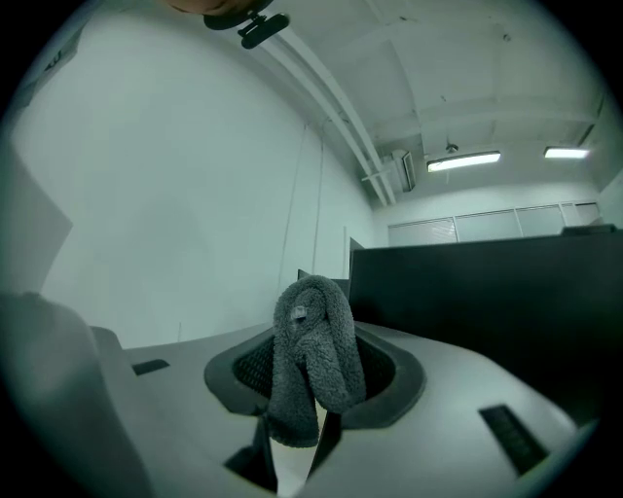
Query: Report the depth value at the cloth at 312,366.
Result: 61 mm
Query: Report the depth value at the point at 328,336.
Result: 71 mm
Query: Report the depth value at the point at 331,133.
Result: 1811 mm
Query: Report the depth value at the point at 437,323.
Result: 81 mm
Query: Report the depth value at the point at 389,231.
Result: 2565 mm
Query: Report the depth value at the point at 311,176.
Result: 1304 mm
